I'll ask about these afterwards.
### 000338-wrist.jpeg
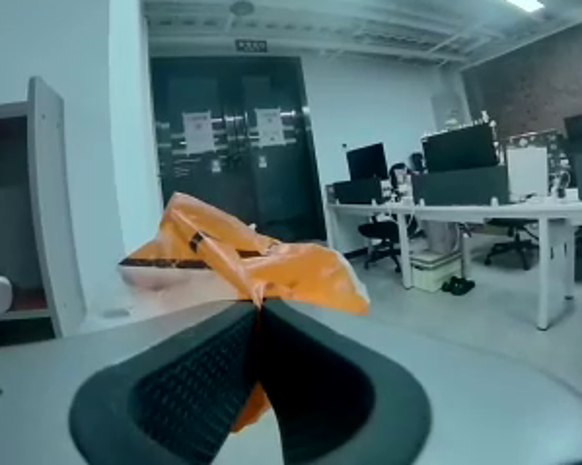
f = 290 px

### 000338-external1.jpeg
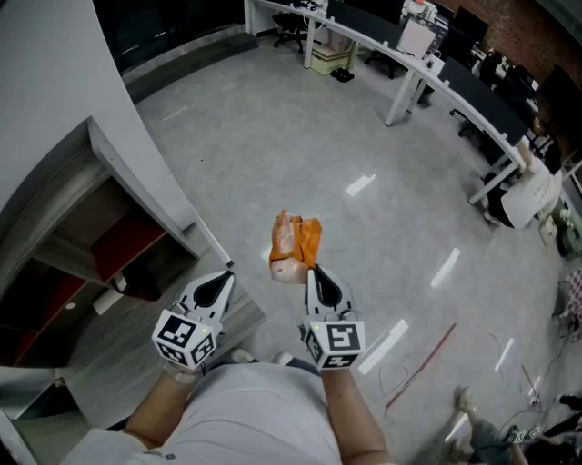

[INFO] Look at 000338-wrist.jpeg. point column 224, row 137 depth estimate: 3.2 m
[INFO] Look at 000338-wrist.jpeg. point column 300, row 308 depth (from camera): 0.1 m
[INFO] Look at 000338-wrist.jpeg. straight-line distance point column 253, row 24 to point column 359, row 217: 2.6 m
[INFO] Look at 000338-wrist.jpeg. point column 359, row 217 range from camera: 3.7 m
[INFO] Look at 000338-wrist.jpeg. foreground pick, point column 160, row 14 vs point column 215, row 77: point column 160, row 14
